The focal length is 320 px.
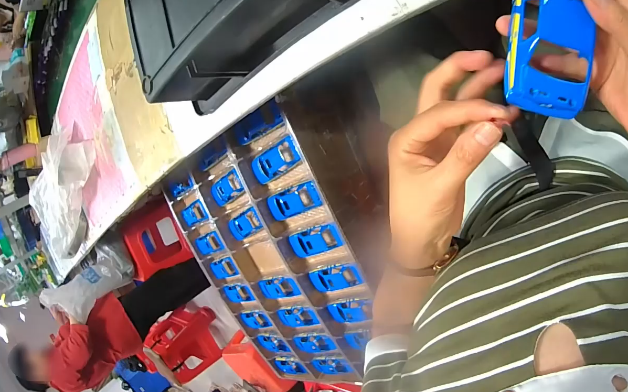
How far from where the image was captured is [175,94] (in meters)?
0.323

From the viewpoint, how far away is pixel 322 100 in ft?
1.857

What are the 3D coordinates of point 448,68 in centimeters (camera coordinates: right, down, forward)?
(8.7, -8.5, 18.8)

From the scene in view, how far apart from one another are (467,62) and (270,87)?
0.702 feet

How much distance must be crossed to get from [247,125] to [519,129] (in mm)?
443

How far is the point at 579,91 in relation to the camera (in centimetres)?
11.9

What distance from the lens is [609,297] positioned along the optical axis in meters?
0.121

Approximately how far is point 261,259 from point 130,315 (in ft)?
3.459

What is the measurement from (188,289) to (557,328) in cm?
169.7

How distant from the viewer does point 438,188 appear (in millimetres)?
182

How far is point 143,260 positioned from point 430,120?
156.1 centimetres

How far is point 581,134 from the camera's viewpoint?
284mm

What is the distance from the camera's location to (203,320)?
203.2 cm

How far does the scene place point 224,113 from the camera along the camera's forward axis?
375 mm

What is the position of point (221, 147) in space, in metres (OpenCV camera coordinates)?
(-0.181, -0.089, 0.602)

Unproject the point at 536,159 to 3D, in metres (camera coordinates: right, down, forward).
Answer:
(0.244, -0.038, 0.294)

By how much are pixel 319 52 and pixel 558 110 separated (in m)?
0.221

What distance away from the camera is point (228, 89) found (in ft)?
1.123
